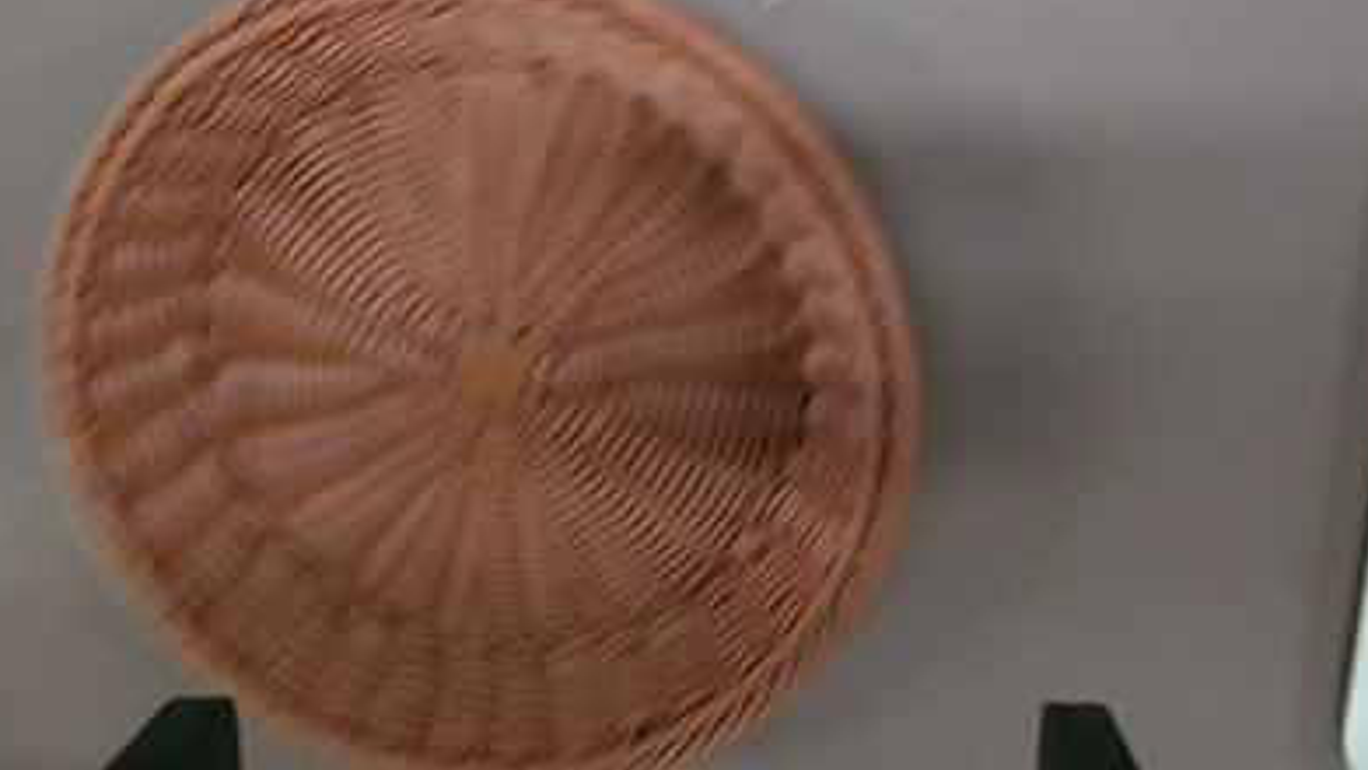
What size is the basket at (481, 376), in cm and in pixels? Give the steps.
True span ≈ 29.2 cm
Opposite edges: (80, 169), (881, 570)
Apparent span = √((881 - 80)² + (570 - 169)²) = 896 px
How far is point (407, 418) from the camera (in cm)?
50.0
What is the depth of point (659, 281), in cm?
47.5
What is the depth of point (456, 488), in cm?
50.4
